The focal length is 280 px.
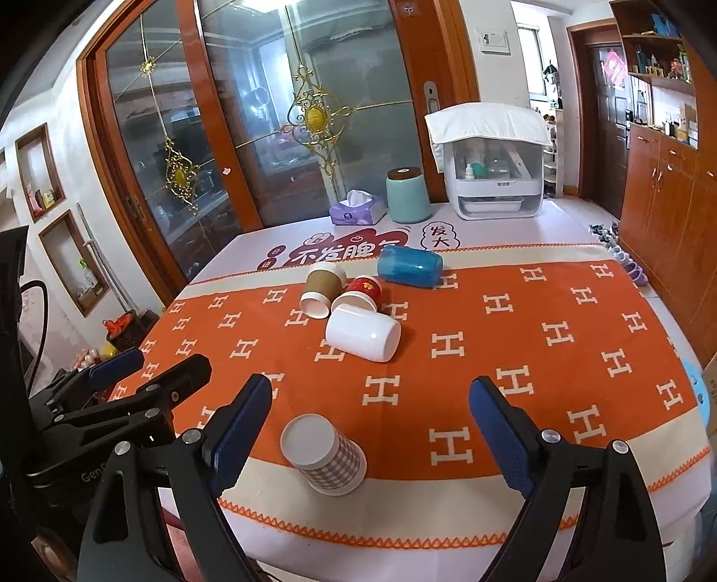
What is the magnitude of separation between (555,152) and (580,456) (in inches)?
139.70

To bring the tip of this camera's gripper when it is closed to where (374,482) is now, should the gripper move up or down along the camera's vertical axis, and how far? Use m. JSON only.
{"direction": "down", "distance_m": 0.154}

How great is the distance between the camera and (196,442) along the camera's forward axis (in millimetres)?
68

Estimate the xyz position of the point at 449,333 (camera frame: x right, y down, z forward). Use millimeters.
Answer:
(118, 39, 397)

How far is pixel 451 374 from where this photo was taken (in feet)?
1.126

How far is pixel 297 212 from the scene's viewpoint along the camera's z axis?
0.926 metres

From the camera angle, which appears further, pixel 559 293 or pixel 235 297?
pixel 235 297

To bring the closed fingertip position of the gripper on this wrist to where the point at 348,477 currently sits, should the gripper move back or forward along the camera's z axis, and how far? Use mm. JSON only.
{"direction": "forward", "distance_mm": 112}

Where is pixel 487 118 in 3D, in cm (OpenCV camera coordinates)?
(27.2, -43.7, 48.3)

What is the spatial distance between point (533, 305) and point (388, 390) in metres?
0.275

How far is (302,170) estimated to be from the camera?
32.30 inches

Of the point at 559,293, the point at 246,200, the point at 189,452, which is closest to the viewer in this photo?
the point at 189,452

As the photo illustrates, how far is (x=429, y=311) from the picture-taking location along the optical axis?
17.30 inches

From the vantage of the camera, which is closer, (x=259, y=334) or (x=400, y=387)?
(x=400, y=387)

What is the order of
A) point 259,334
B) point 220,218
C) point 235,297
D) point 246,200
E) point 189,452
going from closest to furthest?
point 189,452, point 259,334, point 235,297, point 246,200, point 220,218

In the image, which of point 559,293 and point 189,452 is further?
point 559,293

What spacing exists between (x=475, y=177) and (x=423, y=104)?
293 millimetres

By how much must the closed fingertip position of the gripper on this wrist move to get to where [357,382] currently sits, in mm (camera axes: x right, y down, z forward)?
(-19, 66, 235)

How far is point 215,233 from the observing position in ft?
5.552

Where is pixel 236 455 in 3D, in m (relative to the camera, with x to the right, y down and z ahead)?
(-0.046, 0.051, 0.076)

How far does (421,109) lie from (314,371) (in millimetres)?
749

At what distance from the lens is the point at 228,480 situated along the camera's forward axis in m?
0.067

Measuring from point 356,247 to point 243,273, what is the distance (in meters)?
0.316

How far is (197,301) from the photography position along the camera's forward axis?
635 mm

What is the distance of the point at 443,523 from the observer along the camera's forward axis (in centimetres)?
20.4

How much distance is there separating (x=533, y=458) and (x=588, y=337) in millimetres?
382

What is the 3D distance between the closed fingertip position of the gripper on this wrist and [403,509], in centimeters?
20.0
